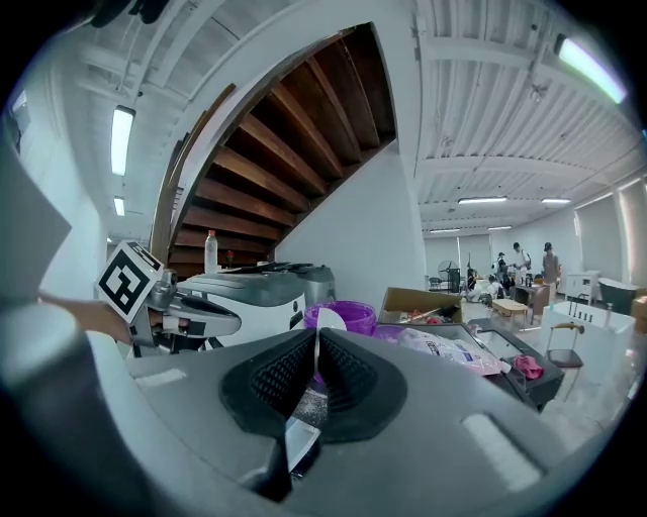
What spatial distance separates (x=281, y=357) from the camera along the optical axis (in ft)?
0.212

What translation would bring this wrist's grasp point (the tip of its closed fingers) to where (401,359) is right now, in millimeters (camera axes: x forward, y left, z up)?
(-52, -43, 6)

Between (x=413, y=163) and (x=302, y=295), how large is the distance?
2.033 meters

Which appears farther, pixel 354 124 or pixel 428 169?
pixel 428 169

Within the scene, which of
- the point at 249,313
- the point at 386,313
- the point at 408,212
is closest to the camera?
the point at 249,313

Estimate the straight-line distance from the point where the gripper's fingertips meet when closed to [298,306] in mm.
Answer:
665

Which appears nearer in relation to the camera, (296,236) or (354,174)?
(354,174)

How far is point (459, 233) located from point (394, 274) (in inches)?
161.69

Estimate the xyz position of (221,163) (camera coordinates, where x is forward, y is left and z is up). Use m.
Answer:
(0.793, 0.633, 0.582)

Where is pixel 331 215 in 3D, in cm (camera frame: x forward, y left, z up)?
(170.2, -11.8, 43.4)

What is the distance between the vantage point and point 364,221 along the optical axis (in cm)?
157.1

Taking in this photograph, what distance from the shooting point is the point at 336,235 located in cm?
168.7

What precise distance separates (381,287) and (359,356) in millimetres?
1606

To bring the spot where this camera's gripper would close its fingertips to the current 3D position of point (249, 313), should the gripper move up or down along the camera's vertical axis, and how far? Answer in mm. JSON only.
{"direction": "down", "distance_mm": 162}

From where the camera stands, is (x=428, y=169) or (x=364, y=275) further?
(x=428, y=169)

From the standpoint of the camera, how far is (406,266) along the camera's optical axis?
1.420m

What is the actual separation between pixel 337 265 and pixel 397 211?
2.841ft

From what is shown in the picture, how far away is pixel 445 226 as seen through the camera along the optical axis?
11.659 ft

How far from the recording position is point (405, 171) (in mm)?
1431

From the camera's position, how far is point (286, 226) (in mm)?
1893

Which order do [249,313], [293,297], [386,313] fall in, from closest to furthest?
[249,313] < [293,297] < [386,313]

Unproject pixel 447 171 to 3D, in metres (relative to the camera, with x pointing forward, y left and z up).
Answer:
(1.692, -1.857, 1.213)

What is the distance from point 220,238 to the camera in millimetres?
1450

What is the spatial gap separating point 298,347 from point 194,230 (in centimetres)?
163.1

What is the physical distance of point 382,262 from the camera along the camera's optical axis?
1507 millimetres

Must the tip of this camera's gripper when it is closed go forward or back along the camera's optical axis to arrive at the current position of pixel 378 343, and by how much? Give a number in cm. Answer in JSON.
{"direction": "back", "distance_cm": 3.3}

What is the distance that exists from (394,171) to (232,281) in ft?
5.819
